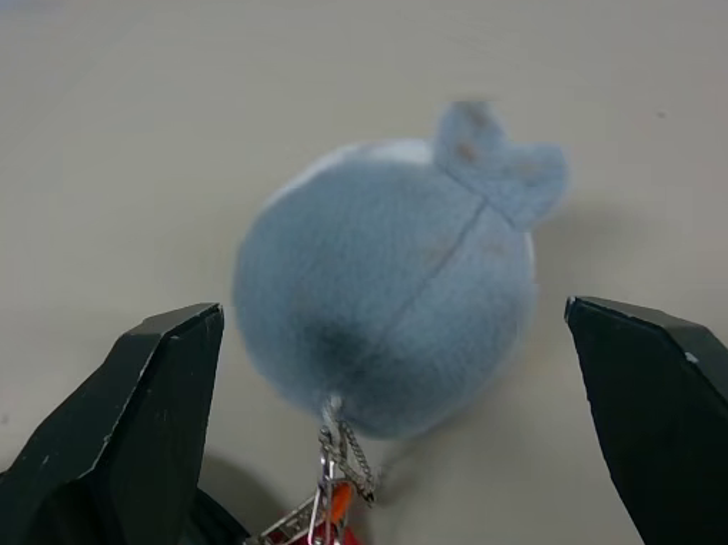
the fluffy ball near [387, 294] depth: 124 millimeters
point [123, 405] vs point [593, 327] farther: point [593, 327]
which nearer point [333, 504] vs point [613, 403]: point [613, 403]
